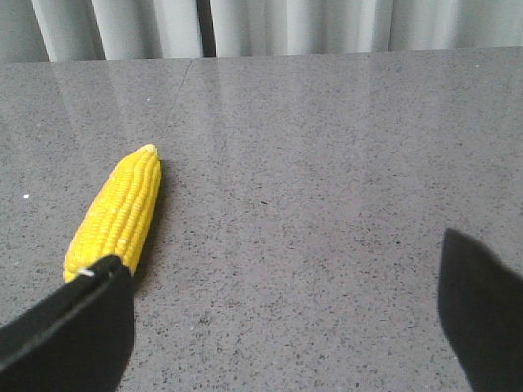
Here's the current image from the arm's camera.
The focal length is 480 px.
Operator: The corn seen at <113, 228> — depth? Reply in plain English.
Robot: Seen from the camera, the corn seen at <113, 228> lies at a depth of 35.9 cm.
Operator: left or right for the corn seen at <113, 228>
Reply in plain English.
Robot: To center on the corn seen at <113, 228>, the arm must translate left.
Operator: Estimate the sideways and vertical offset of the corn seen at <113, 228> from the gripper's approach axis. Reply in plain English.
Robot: The in-plane displacement from the gripper axis to the corn seen at <113, 228> amounts to 12.8 cm to the left and 10.7 cm down.
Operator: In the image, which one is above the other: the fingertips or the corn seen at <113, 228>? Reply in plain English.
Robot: The corn seen at <113, 228> appears above the fingertips in the image.
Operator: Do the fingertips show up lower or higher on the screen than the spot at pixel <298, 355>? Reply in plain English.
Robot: In the shot, the fingertips appear higher than the spot at pixel <298, 355>.
